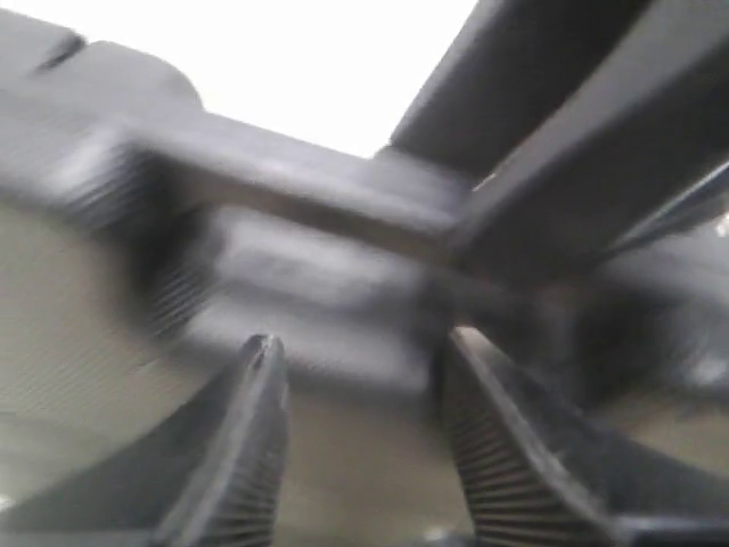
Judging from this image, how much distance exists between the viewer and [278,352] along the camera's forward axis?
0.354 feet

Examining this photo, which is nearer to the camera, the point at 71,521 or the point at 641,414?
the point at 71,521

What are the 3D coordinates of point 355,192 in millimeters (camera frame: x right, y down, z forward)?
(-1, -13, 125)

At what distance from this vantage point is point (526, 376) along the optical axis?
0.303 feet

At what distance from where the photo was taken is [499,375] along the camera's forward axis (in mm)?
92

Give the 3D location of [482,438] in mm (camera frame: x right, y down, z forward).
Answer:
(20, 31, 92)

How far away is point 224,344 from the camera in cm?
14.8

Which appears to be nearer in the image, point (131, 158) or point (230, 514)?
point (230, 514)

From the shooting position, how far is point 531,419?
7.8cm

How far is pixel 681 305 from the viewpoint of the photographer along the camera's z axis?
12.8 centimetres

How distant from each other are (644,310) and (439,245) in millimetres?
50

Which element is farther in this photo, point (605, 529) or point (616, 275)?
point (616, 275)

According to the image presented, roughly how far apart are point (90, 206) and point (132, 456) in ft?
0.205

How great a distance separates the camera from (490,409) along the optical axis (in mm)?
87

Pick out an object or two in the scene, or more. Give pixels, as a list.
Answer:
- case (296, 275)

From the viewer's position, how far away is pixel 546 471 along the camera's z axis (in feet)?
0.209

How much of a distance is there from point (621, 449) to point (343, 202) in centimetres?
7.5
